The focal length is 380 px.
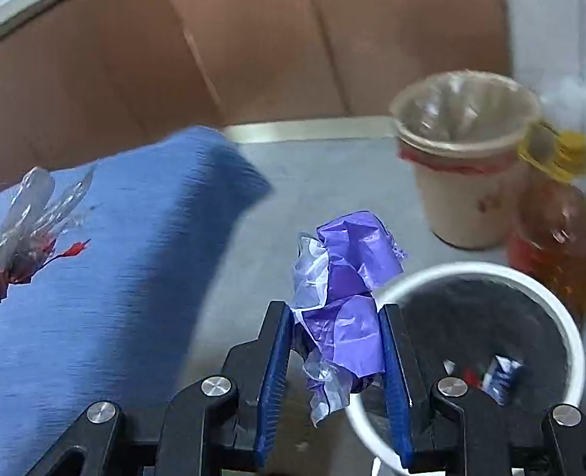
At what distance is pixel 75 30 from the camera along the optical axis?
723 millimetres

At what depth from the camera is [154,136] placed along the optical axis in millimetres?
1013

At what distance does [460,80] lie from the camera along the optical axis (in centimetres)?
66.3

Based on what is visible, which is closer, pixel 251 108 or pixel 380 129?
pixel 380 129

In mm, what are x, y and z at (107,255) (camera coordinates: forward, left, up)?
(293, 155, -16)

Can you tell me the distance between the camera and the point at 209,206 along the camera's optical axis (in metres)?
0.337

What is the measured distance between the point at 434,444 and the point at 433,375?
2.0 centimetres

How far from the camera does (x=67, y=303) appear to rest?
271 mm

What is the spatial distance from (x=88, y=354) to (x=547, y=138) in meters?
0.547

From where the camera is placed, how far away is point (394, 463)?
29.0 centimetres

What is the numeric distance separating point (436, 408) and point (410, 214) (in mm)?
811

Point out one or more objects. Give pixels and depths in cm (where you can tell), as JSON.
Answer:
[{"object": "crumpled purple plastic bag", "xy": [350, 277], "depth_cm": 11.3}, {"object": "wrapper", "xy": [34, 209]}, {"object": "oil bottle", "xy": [561, 240], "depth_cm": 41.3}]

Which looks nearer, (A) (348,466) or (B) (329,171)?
(A) (348,466)

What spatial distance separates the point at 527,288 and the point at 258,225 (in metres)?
0.739

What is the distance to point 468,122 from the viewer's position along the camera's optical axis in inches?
27.08

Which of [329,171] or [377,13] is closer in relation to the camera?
[377,13]

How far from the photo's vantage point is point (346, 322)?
0.336 ft

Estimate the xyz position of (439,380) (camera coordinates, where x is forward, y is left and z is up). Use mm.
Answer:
(76, -32, -32)
